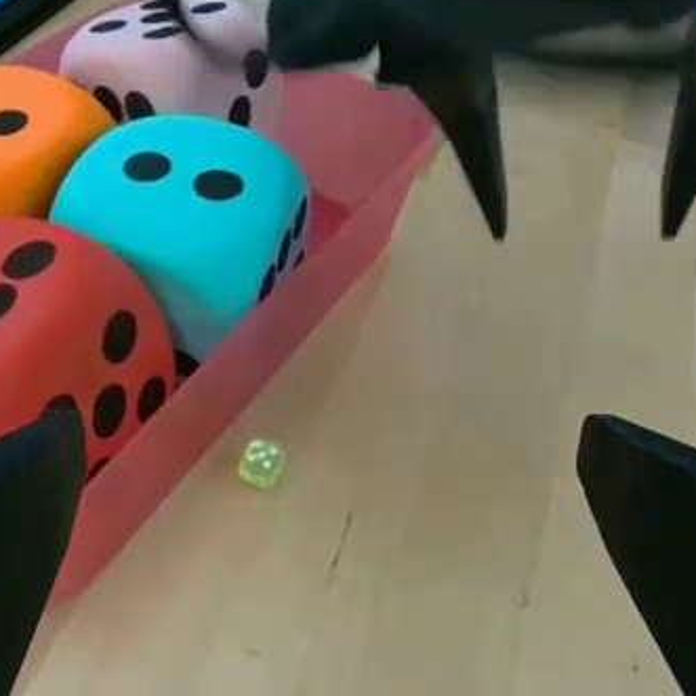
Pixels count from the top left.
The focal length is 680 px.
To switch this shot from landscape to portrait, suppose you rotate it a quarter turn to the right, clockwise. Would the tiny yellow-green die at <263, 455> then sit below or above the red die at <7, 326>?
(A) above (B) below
B
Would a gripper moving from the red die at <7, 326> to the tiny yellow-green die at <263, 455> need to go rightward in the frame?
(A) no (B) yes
B
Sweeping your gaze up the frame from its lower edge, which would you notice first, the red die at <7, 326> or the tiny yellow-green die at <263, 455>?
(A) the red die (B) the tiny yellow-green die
B
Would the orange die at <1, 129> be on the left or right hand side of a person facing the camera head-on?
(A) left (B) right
B
